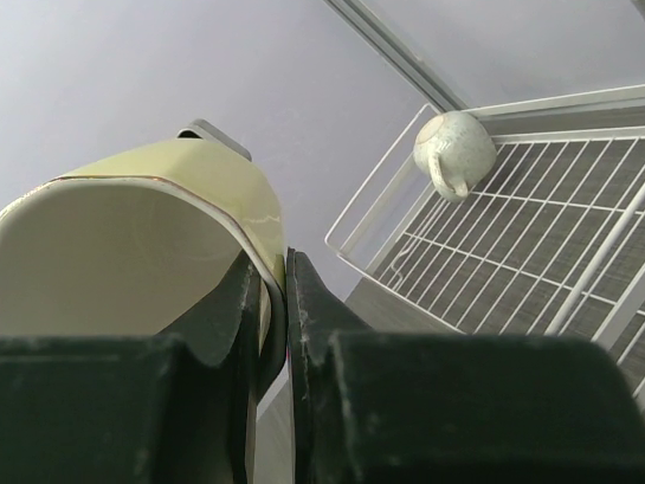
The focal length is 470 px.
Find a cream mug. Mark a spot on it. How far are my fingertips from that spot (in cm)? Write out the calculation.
Where the fingertips would meet: pixel (273, 261), depth ≈ 14.9 cm
Cream mug: pixel (456, 152), depth ≈ 58.9 cm
Ahead = object depth - fingertip depth = 58.9 - 14.9 = 44.0 cm
Right of the fingertips ≈ 22.6 cm
Down from the fingertips ≈ -8.5 cm
Distance = √(ahead² + right² + down²) = √(44.0² + 22.6² + (-8.5)²) = 50.2 cm
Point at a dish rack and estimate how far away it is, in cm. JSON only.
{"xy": [553, 247], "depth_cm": 49.8}
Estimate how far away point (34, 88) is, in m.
0.702
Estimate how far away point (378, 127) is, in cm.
84.1
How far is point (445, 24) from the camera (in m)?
0.674
